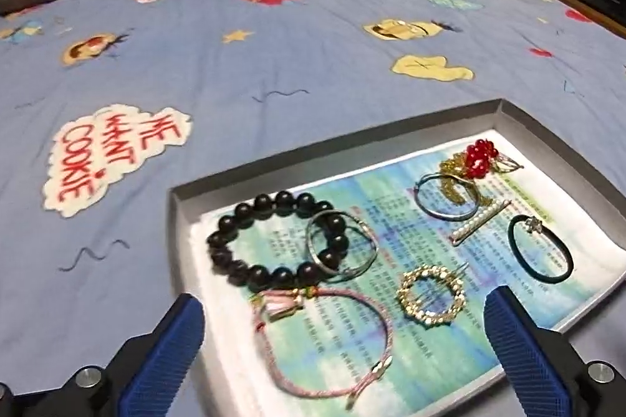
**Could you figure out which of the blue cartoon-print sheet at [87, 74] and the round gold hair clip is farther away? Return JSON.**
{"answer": "blue cartoon-print sheet"}

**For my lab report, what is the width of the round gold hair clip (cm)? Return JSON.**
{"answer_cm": 4.1}

